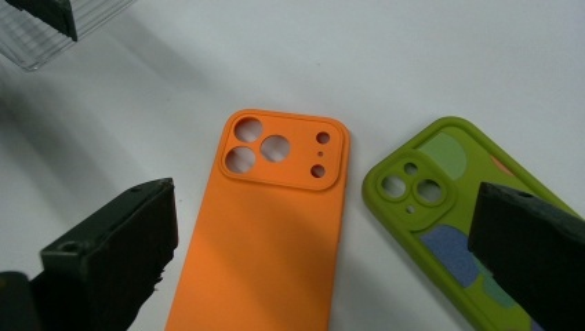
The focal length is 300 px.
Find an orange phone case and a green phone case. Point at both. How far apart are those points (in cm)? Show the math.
Orange phone case: at (257, 282), depth: about 14.6 cm
Green phone case: at (421, 185), depth: about 15.8 cm
Offset across the image: about 9.7 cm
Depth offset = 15.8 - 14.6 = 1.2 cm
Distance = sqrt(offset across the image^2 + depth offset^2) = sqrt(9.7^2 + 1.2^2) = 9.8 cm
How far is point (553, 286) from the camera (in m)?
0.065
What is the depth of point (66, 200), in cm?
18.2
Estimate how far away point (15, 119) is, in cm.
20.9
